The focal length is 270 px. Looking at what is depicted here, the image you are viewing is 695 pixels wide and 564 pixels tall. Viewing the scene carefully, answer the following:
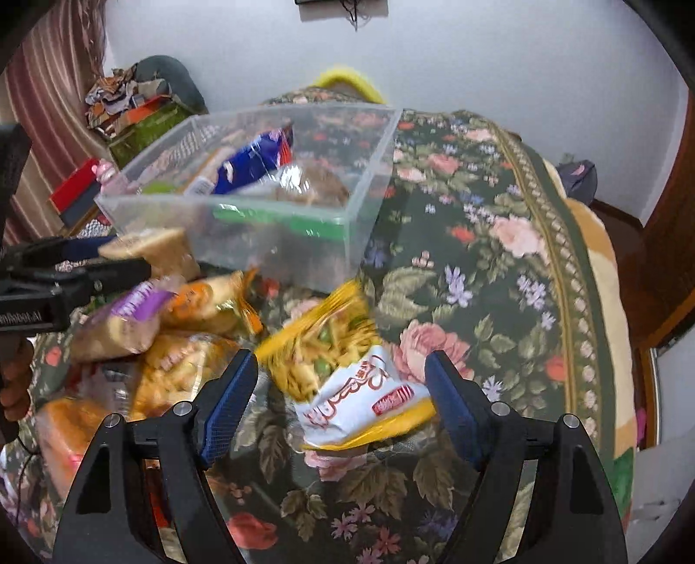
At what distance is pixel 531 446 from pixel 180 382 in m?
0.144

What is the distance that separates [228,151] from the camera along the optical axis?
239 mm

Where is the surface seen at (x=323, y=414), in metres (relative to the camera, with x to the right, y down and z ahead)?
(-0.007, 0.053, 0.104)

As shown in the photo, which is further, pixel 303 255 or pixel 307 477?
pixel 303 255

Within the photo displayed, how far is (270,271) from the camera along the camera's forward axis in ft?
0.567

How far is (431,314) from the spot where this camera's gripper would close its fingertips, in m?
0.064

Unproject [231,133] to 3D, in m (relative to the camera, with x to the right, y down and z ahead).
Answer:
(-0.120, -0.173, 0.247)

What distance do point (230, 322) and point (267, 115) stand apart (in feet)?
0.681

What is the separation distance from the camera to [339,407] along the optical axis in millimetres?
103

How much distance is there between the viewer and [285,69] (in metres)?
1.011

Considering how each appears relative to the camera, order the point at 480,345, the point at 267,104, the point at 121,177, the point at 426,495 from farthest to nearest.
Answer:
the point at 267,104, the point at 121,177, the point at 480,345, the point at 426,495

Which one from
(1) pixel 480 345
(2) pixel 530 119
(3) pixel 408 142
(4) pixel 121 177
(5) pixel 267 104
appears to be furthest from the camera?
(2) pixel 530 119

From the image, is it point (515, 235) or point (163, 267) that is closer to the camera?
point (163, 267)

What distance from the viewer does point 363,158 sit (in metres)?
0.239

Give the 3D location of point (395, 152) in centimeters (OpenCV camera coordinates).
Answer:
(7.6, -18.4, 32.5)

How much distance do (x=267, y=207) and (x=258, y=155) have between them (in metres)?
0.080

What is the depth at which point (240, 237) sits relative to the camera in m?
0.148

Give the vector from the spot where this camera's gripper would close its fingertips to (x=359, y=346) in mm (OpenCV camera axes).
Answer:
(8, -10, -9)

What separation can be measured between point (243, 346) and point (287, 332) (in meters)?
0.035

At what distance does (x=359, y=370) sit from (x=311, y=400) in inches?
1.00

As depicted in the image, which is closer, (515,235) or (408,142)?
(515,235)

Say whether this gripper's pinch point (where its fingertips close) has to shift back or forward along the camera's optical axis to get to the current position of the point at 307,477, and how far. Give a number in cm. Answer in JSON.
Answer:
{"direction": "back", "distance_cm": 2.2}

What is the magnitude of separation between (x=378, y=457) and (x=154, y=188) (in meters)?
0.314

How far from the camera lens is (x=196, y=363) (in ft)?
0.370

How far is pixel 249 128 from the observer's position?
23.7 centimetres

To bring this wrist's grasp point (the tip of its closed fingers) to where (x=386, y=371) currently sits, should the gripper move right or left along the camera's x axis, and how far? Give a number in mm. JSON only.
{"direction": "right", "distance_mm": 19}

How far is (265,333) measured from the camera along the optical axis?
5.92 inches
